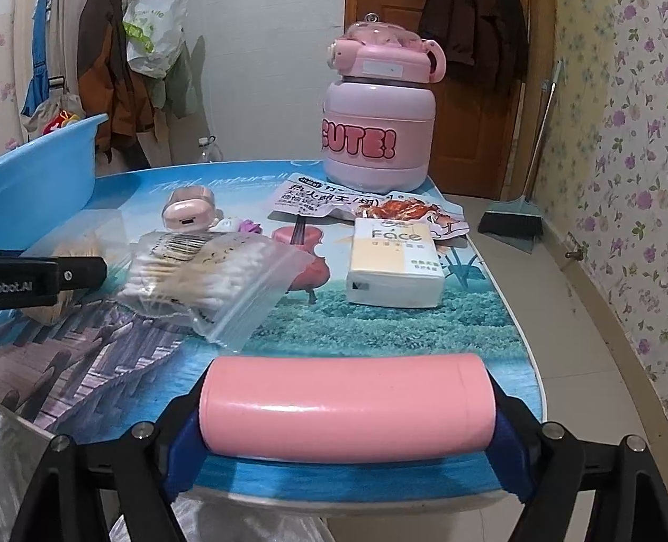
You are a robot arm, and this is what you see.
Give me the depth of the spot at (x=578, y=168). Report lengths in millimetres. Around 984 millimetres.
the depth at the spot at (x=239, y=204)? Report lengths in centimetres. About 27 centimetres from the camera.
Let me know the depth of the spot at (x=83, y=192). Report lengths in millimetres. 259 millimetres from the camera.
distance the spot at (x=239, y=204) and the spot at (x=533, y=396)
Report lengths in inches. They're about 10 inches apart.
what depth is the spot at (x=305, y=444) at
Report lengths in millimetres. 81 millimetres, roughly.
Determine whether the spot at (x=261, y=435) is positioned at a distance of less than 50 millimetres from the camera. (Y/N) N
